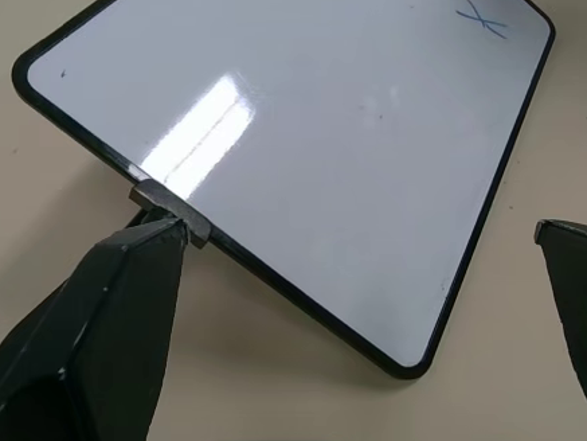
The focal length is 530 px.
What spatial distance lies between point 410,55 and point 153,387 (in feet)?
0.719

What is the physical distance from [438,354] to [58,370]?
0.170m

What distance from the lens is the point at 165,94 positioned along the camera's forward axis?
192 mm

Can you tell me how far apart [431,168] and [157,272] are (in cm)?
17.6

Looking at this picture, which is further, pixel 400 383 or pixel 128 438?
pixel 400 383

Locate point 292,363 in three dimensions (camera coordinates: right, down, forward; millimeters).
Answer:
(0, 56, 212)

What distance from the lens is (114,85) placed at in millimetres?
184

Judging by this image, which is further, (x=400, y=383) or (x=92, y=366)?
(x=400, y=383)

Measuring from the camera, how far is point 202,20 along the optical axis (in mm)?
209

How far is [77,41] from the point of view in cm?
18.3

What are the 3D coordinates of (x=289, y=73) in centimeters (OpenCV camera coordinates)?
(-0.2, -6.2, 22.1)

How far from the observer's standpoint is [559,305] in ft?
0.309

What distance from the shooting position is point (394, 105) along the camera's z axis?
9.46 inches

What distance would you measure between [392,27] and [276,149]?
0.104 metres

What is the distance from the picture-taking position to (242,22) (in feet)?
0.715

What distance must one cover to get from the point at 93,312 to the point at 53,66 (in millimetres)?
139

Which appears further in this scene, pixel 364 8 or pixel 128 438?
pixel 364 8

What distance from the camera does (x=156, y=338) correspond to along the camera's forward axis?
0.085 meters

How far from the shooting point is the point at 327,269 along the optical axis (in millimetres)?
197

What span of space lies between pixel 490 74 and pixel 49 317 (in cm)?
27.0

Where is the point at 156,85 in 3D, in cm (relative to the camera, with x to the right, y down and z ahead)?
(-4.9, -4.9, 19.1)
